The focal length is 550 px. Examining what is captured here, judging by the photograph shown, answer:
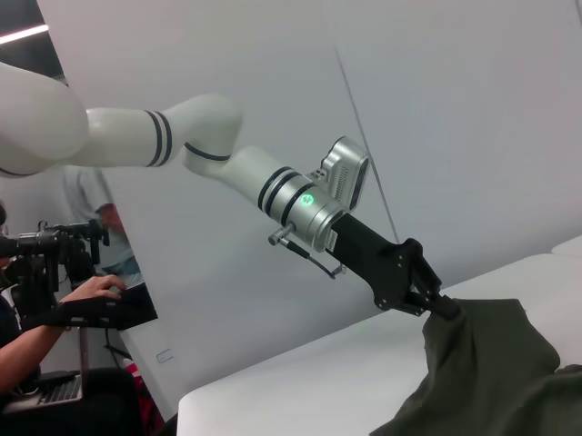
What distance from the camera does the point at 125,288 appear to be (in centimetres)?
183.8

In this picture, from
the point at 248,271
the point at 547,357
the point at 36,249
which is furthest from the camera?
the point at 36,249

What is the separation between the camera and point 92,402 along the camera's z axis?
1623 mm

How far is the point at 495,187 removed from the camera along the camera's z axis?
915mm

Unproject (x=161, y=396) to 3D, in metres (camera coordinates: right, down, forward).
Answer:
(-0.452, 0.593, 1.861)

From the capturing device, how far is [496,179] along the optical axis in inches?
35.97

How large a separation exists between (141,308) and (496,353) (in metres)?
1.495

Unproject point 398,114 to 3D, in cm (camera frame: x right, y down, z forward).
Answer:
(16.5, -17.0, 89.1)

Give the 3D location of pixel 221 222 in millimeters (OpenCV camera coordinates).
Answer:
(-116, 3, 856)

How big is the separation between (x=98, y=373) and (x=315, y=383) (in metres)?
1.285

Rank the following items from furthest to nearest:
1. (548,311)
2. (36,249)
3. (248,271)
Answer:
(36,249)
(248,271)
(548,311)

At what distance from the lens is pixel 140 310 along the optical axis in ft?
5.910

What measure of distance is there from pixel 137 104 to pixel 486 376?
614 millimetres

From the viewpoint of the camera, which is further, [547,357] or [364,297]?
[364,297]

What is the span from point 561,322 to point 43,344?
1.392 metres

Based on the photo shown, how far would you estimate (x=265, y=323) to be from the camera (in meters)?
0.866

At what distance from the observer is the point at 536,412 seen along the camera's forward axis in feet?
1.340

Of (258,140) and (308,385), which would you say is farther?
(258,140)

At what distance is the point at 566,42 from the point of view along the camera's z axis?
0.902 meters

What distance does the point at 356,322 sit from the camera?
899mm

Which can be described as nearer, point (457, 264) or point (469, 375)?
point (469, 375)

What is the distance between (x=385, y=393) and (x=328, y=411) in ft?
0.201

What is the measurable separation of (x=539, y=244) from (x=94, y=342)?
64.63 inches
